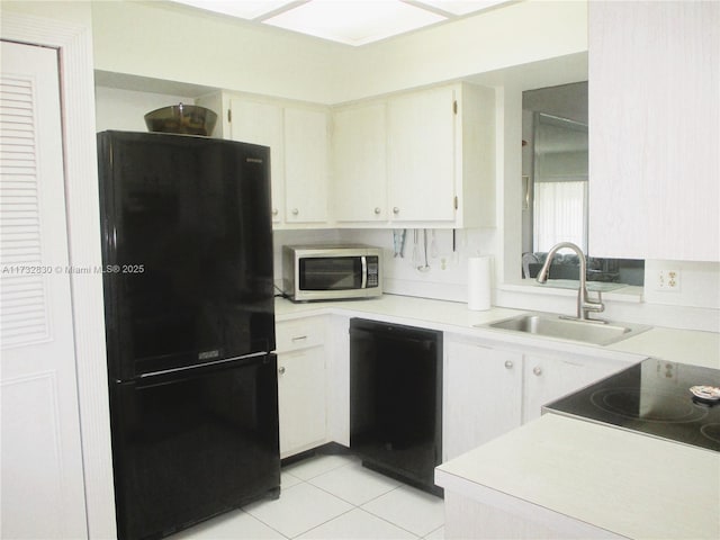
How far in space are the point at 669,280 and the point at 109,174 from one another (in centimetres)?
238

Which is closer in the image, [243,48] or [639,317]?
[639,317]

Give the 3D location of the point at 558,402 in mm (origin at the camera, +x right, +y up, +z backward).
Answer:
(521, -347, -1508)

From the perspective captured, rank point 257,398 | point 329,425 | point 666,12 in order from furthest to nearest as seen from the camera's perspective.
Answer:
point 329,425
point 257,398
point 666,12

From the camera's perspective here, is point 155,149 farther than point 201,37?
No

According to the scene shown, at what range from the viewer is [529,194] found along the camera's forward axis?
3504 mm

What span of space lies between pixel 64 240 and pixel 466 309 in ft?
6.37

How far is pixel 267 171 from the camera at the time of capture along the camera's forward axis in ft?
8.93

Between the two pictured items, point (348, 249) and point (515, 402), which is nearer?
point (515, 402)

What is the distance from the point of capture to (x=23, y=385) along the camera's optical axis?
2008 millimetres

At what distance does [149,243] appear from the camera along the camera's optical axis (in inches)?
91.0

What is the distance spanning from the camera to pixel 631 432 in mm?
1284

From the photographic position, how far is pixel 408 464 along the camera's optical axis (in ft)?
9.45

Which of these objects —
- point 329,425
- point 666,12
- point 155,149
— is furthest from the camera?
point 329,425

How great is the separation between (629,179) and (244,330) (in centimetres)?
197

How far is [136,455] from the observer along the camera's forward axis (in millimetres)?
2342

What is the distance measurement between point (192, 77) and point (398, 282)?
171 centimetres

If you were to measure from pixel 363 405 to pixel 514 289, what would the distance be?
1.02 meters

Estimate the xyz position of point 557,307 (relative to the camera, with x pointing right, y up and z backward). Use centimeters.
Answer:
(100, -19, -290)

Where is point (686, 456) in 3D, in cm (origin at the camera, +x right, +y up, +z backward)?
(66, -37, -116)

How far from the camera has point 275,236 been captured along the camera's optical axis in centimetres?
362

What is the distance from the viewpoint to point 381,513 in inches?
106

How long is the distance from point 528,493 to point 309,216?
8.57 feet
